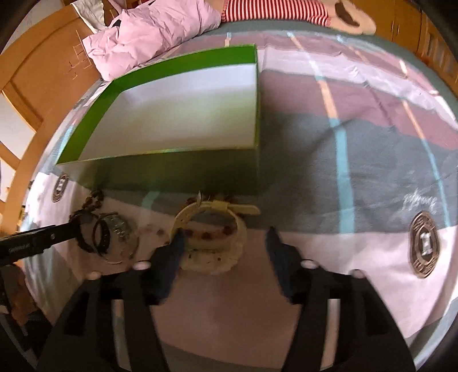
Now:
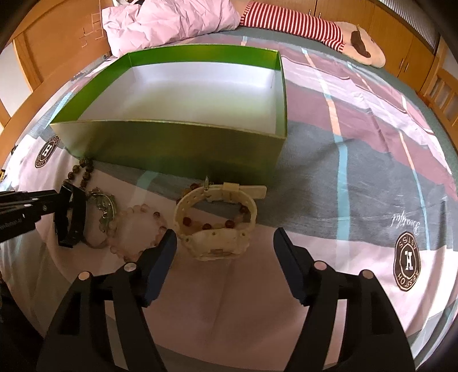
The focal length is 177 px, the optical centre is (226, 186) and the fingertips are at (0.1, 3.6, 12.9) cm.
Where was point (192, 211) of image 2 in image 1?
[191, 224]
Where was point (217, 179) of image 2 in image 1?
[211, 191]
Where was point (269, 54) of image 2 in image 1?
[247, 50]
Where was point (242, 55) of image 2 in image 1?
[223, 57]
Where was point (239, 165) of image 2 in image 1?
[227, 176]
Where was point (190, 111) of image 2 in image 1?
[179, 125]
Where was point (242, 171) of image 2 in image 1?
[232, 181]
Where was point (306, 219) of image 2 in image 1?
[305, 217]
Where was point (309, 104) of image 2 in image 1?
[300, 91]
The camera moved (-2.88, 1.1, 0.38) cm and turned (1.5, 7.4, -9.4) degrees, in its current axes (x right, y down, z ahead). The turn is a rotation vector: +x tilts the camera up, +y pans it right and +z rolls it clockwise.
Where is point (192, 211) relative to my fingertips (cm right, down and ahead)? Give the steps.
Same point in image 1: (191, 224)
Lens distortion: small
Corrected for the turn = (191, 224) rotated by (-1.5, -7.4, 9.4) degrees = (160, 222)
Parallax in x = 160 - 192 = -32 px
Pixels from centre = 160 - 226 = -66 px
Depth = (focal length * move right - pixels from centre * move ahead) / parallax = (177 * (-2.88) - (-66) * 0.38) / (-32) = (-509.76 - (-25.08)) / (-32) = -484.68 / (-32) = 15.1 cm
Right of the camera = (x - centre x) * depth / focal length = (192 - 226) * 15.1 / 177 = -2.9 cm
Down from the camera = (y - centre y) * depth / focal length = (211 - 186) * 15.1 / 177 = 2.1 cm
From the fingertips = (right, down, depth) - fingertips = (-2.9, 2.1, 15.1) - (0.1, 3.6, 12.9) = (-3.0, -1.5, 2.2) cm
Between the fingers? no
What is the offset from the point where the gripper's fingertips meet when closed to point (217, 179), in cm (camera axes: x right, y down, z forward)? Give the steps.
Same point in image 1: (211, 191)
Lens distortion: small
Corrected for the turn = (211, 191) rotated by (-1.5, -7.4, 9.4) degrees = (187, 191)
Parallax in x = 187 - 217 = -30 px
Pixels from centre = 187 - 226 = -39 px
Depth = (focal length * move right - pixels from centre * move ahead) / parallax = (177 * (-2.88) - (-39) * 0.38) / (-30) = (-509.76 - (-14.82)) / (-30) = -494.94 / (-30) = 16.5 cm
Right of the camera = (x - centre x) * depth / focal length = (217 - 226) * 16.5 / 177 = -0.8 cm
Down from the camera = (y - centre y) * depth / focal length = (179 - 186) * 16.5 / 177 = -0.7 cm
From the fingertips = (right, down, depth) - fingertips = (-0.8, -0.7, 16.5) - (0.1, 3.6, 12.9) = (-0.9, -4.3, 3.6) cm
Between the fingers? no
